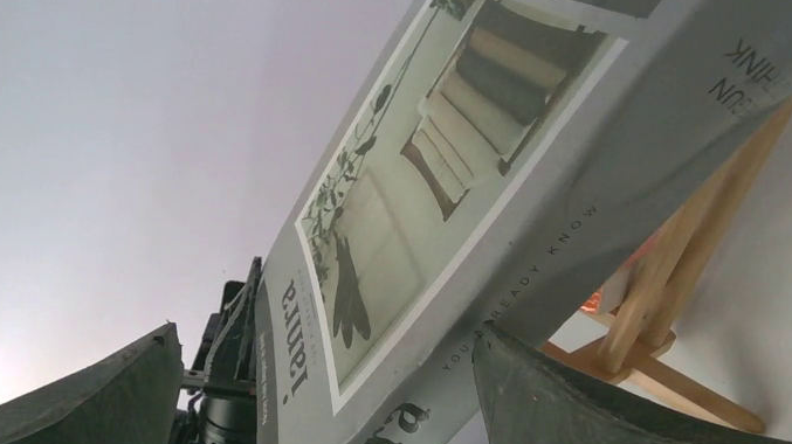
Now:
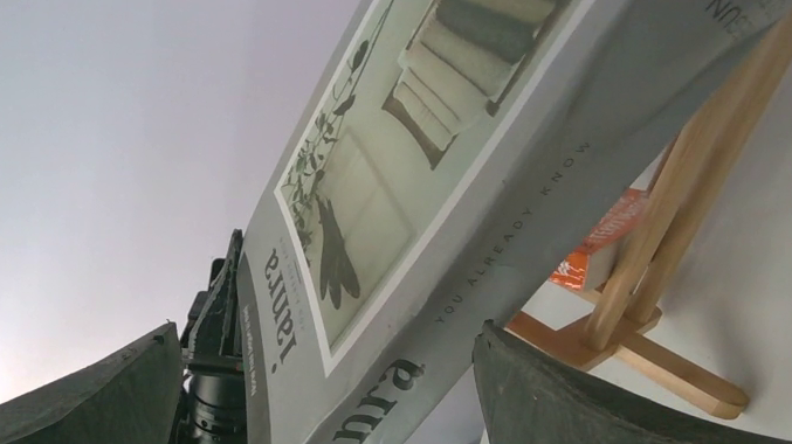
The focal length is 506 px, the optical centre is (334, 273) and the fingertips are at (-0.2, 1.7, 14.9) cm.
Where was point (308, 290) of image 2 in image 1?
[321, 325]
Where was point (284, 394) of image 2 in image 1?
[294, 427]
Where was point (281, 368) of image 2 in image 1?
[292, 400]
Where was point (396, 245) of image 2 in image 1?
[406, 292]
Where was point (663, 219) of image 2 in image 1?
[677, 245]
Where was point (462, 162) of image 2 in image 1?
[473, 217]
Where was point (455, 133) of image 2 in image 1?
[468, 188]
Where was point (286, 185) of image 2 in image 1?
[306, 218]
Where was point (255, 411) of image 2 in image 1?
[265, 441]
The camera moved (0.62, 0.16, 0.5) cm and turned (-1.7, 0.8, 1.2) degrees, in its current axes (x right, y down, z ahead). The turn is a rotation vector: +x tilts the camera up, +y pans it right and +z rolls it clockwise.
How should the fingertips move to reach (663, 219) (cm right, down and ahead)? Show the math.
Same point in image 1: (677, 245)
Lens distortion: small
Without the rotation = (677, 245) rotated by (1.7, -0.8, -1.2) degrees = (667, 223)
Parallax in x = 667 - 663 = 4 px, too small to triangulate
Estimated depth ~ 26.8 cm
Right of the camera ~ 17.7 cm
Down from the camera ~ -2.9 cm
Offset = (right, down, depth) - fingertips = (17.7, -2.9, 26.8) - (-0.2, 1.7, 14.9) = (17.9, -4.6, 11.9) cm
Between the fingers? no
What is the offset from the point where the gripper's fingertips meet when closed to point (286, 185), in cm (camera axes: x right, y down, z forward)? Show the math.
Same point in image 1: (306, 218)
Lens distortion: too large to triangulate
Estimated depth ~ 25.3 cm
Right of the camera = (x - centre x) * depth / focal length = (286 - 334) * 25.3 / 506 = -2.4 cm
Down from the camera = (y - centre y) * depth / focal length = (185 - 273) * 25.3 / 506 = -4.4 cm
Offset = (right, down, depth) - fingertips = (-2.4, -4.4, 25.3) - (-0.2, 1.7, 14.9) = (-2.2, -6.1, 10.4) cm
Between the fingers? no
